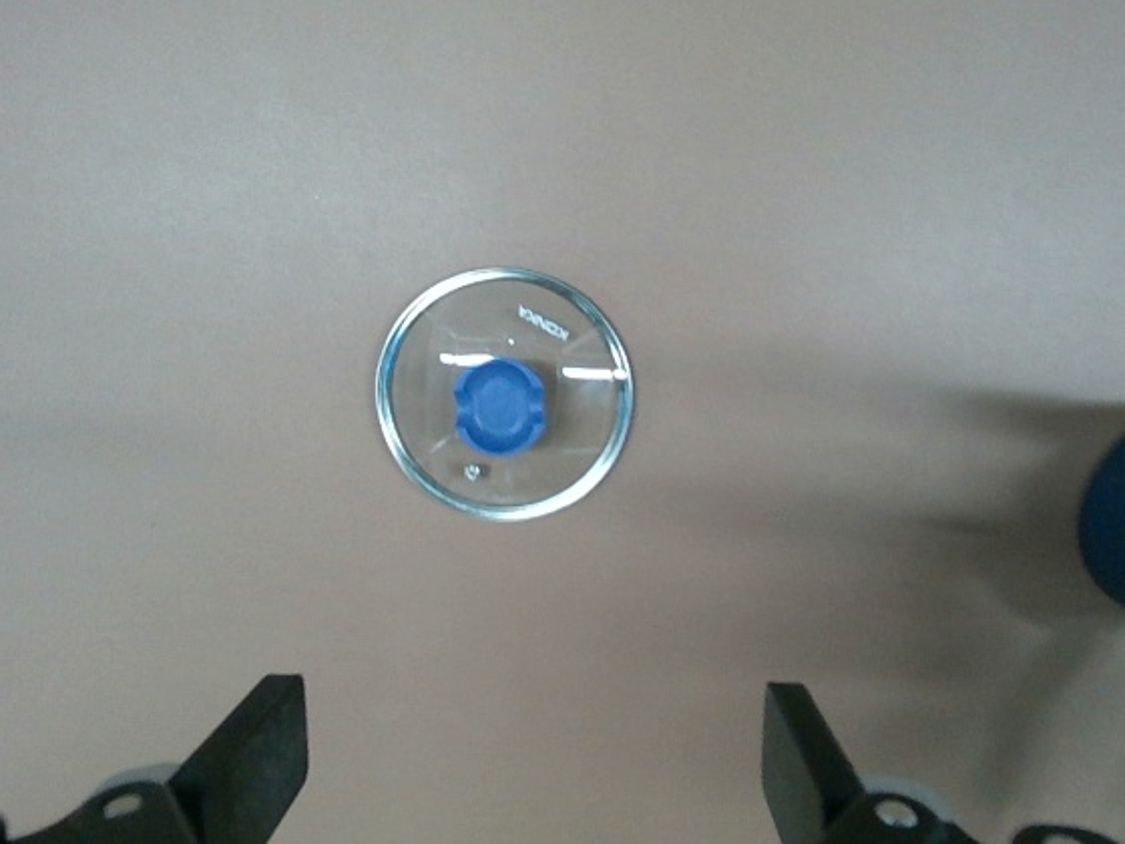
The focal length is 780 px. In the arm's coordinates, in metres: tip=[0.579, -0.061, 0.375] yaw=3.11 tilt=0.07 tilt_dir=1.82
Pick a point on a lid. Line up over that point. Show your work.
Lid: at (505, 374)
Where the gripper would land: (559, 437)
Error right in the image ≈ -0.031 m
Error up in the image ≈ 0.049 m
Image right, in the arm's axes = (cos(yaw), sin(yaw)) = (cos(3.11), sin(3.11)) = (-1.000, 0.032)
Image up, in the arm's axes = (-sin(yaw), cos(yaw)) = (-0.032, -1.000)
Move = error right × image right + error up × image up = -0.031 × (-1.000, 0.032) + 0.049 × (-0.032, -1.000) = (0.029, -0.050) m
New position = tip + move = (0.579, -0.061) + (0.029, -0.050) = (0.608, -0.111) m
Length of the move = √(0.029² + (-0.050)²) = 0.058 m
Lined up to begin with (within 0.02 m)? 0.058 ≥ 0.02, so no
